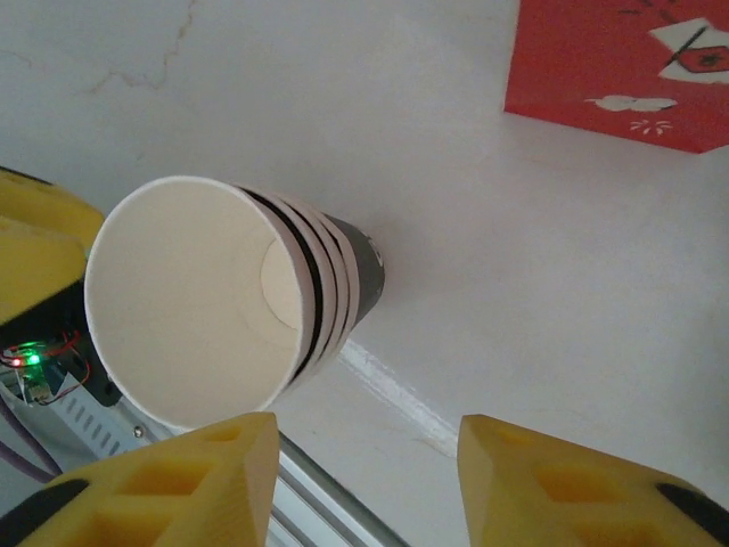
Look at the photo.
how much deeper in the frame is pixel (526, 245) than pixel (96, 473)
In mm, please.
203 mm
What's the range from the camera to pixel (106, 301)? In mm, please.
167 mm
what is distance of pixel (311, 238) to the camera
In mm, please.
162 mm
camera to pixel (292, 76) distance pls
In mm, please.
302 mm
